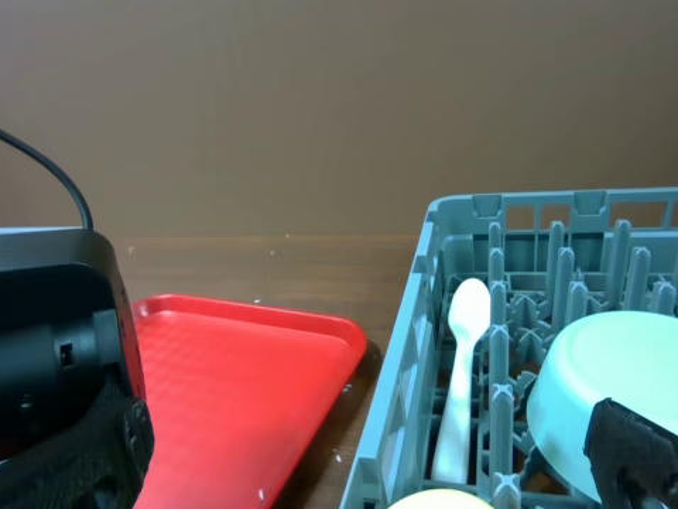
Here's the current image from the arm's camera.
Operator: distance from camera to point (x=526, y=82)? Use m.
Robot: About 0.515 metres from the camera.
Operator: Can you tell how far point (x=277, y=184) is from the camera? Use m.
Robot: About 0.669 metres.
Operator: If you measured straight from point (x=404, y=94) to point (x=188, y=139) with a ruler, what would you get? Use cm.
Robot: Roughly 32.3 centimetres in a straight line.
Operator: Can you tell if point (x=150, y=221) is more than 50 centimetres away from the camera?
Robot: yes
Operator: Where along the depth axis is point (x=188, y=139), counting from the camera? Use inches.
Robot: That's 26.8 inches.
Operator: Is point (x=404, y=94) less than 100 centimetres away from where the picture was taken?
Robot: yes
